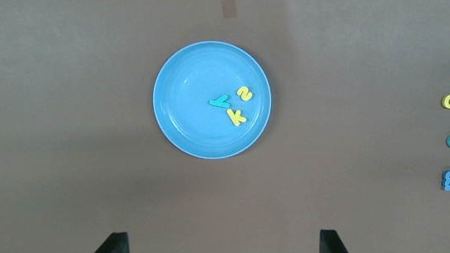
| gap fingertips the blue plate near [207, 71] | 0.42 meters |
